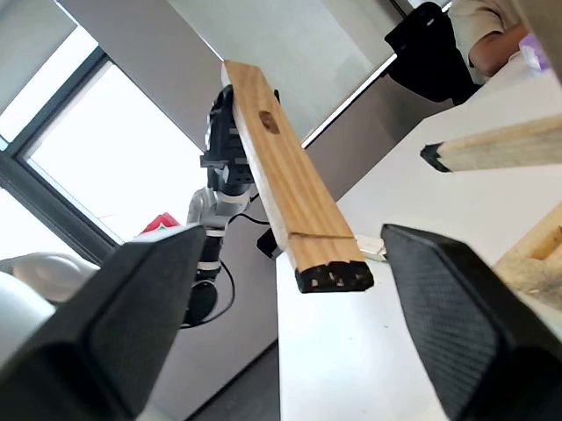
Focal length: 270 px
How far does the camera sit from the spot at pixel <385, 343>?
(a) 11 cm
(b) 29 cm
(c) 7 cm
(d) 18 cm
(b) 29 cm
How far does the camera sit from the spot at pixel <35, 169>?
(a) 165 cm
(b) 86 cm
(a) 165 cm
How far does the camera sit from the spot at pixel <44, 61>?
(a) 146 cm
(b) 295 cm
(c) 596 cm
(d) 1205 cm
(a) 146 cm
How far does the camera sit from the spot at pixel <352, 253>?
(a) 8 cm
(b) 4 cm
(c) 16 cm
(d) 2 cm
(c) 16 cm
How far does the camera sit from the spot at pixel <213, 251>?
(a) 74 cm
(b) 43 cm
(b) 43 cm
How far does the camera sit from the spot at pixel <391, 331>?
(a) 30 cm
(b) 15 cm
(a) 30 cm
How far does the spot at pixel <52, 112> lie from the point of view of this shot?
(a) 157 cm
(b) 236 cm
(a) 157 cm
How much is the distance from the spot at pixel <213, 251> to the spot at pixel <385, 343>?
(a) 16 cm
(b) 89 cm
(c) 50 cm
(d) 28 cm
(d) 28 cm
